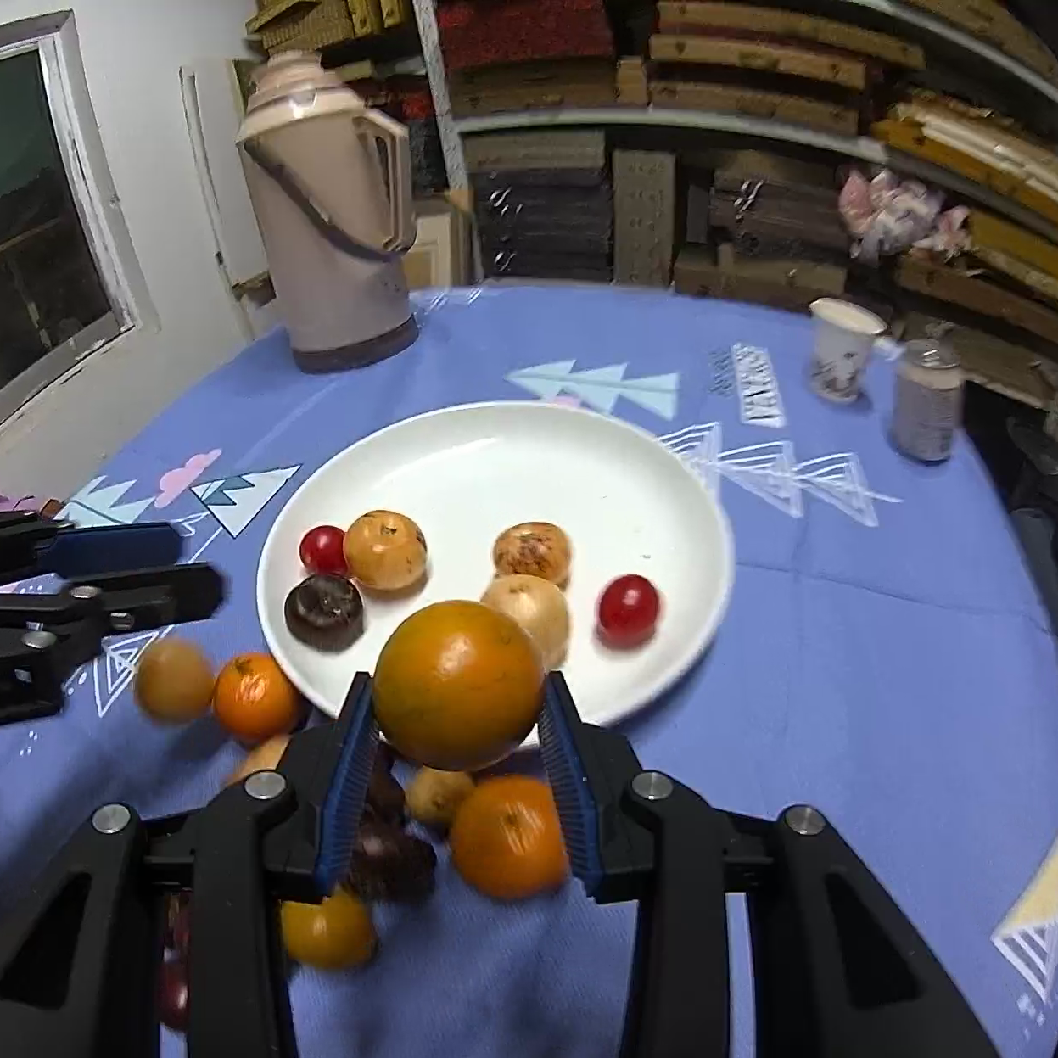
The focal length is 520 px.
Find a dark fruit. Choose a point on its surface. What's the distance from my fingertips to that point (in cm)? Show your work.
Where the fingertips would meet: pixel (460, 702), depth ≈ 12.9 cm
Dark fruit: pixel (325, 610), depth ≈ 25.5 cm
Ahead = object depth - fingertip depth = 25.5 - 12.9 = 12.6 cm
Right of the fingertips ≈ -6.6 cm
Down from the fingertips ≈ -1.1 cm
Straight-line distance = √(ahead² + right² + down²) = √(12.6² + (-6.6)² + (-1.1)²) = 14.3 cm
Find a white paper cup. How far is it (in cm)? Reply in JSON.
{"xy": [843, 327], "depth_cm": 32.4}
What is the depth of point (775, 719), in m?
0.202
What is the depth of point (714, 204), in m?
0.961
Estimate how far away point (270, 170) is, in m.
0.386
